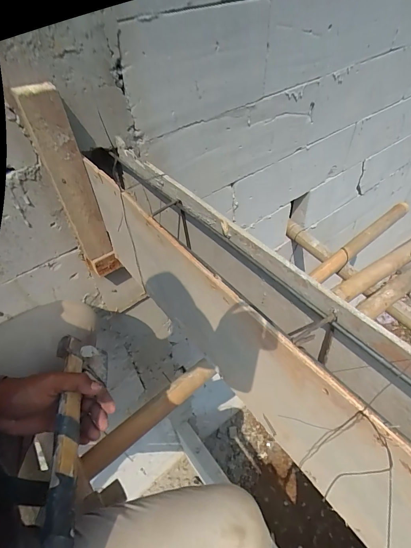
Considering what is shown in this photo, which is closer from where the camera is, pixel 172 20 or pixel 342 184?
pixel 172 20

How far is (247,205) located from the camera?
103.9cm

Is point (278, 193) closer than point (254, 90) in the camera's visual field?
No

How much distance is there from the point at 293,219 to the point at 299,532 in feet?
6.674

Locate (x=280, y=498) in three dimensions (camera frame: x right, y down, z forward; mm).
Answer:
(525, 1563, 2190)

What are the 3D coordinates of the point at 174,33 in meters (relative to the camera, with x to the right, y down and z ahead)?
(-0.057, -0.441, 0.564)

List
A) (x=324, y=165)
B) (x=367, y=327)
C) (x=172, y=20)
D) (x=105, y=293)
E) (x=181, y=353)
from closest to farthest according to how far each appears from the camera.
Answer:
(x=367, y=327)
(x=172, y=20)
(x=105, y=293)
(x=324, y=165)
(x=181, y=353)

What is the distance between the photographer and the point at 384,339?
29.1 centimetres

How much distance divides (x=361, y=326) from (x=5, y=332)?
56.8 centimetres

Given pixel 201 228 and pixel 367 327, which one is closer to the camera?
pixel 367 327

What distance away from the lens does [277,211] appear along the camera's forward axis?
1163 mm

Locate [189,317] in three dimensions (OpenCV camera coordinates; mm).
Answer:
(-26, 70, 500)

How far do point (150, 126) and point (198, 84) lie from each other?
5.76 inches

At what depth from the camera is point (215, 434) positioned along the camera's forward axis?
251.8 cm

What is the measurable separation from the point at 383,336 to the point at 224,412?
2337 mm

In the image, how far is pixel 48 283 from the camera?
71.1 cm

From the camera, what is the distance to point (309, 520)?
2.071 meters

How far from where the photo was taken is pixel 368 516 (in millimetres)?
332

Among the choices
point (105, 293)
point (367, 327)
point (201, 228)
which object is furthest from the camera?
point (105, 293)

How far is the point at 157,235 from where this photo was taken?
1.389ft

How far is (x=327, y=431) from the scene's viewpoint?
0.309 meters

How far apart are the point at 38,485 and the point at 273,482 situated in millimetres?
2339

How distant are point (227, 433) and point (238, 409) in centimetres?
19.9
